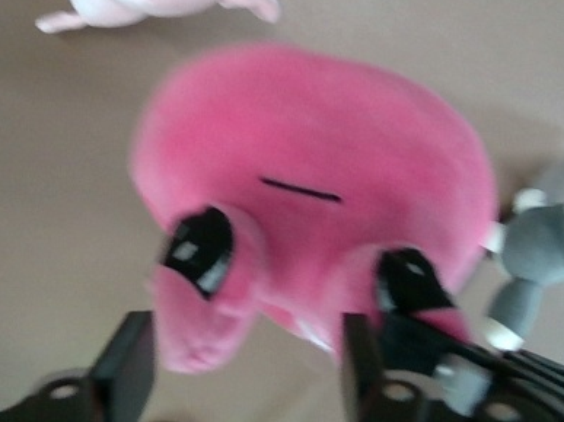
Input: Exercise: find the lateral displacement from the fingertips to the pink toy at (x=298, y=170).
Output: right: 1.7 centimeters
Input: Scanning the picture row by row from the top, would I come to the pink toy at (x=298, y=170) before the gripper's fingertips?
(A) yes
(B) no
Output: A
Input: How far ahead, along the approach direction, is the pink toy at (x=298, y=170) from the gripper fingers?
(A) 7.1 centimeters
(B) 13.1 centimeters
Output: A
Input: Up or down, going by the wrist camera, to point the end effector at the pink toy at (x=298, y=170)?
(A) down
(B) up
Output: B
